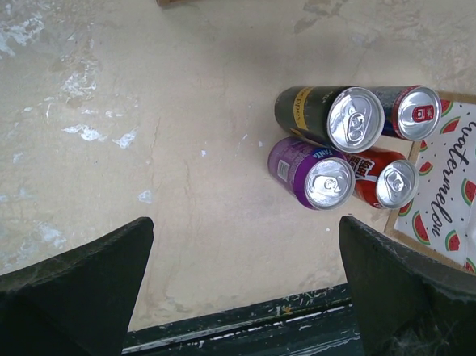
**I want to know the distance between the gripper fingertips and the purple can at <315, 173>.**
16.5 cm

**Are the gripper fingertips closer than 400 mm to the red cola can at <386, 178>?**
yes

